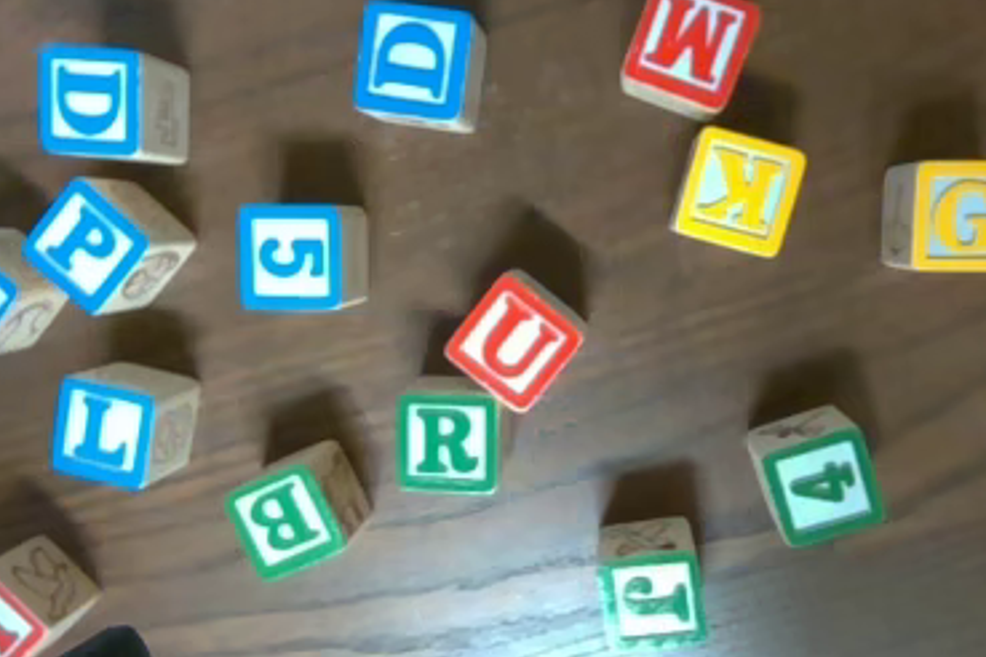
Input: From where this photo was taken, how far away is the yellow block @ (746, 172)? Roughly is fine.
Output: 240 mm
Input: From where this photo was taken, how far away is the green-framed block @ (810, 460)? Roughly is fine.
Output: 251 mm
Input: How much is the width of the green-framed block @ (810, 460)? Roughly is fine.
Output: 31 mm
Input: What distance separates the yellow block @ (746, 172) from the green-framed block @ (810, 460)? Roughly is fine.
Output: 85 mm
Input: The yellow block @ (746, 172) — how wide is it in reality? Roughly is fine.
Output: 31 mm
